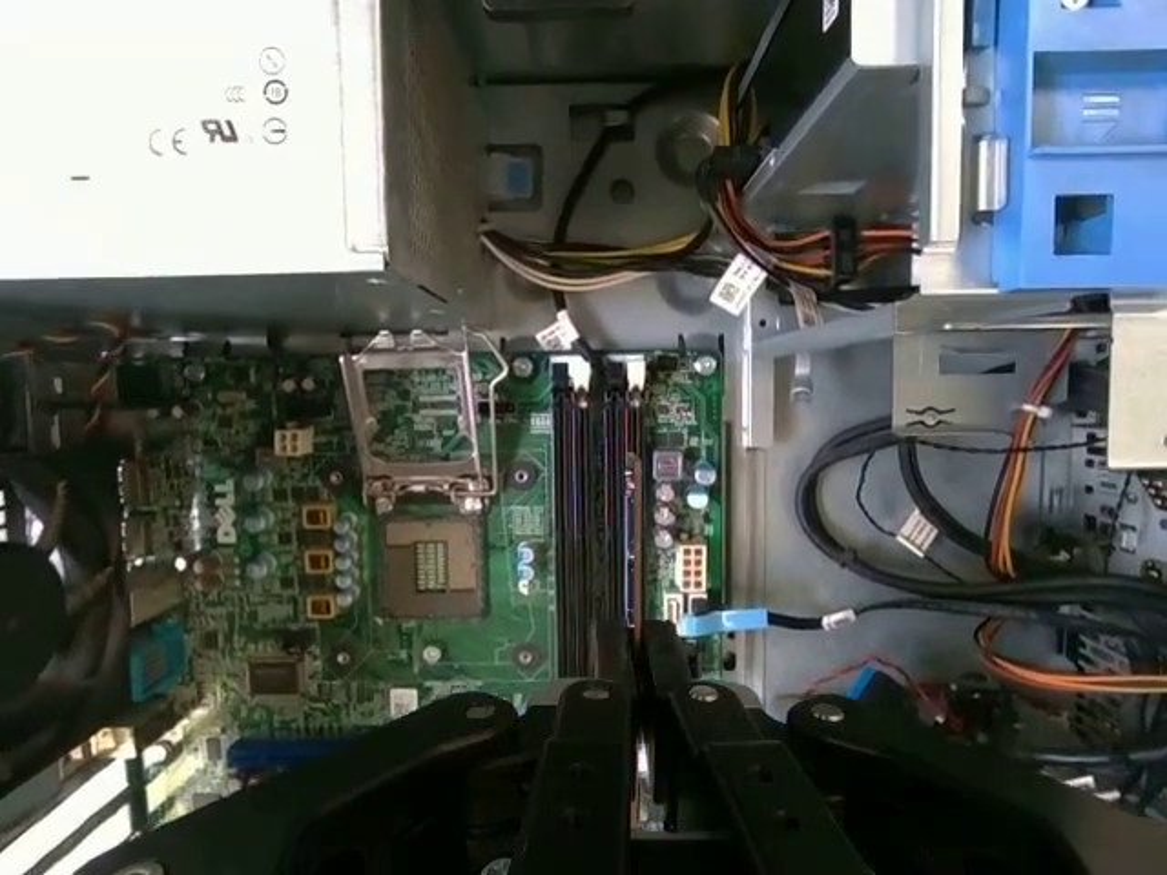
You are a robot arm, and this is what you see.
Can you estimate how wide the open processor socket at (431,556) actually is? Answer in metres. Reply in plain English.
Measured across, the open processor socket at (431,556) comes to 0.042 metres.

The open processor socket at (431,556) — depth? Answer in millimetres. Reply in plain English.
The open processor socket at (431,556) lies at roughly 291 millimetres from the camera.

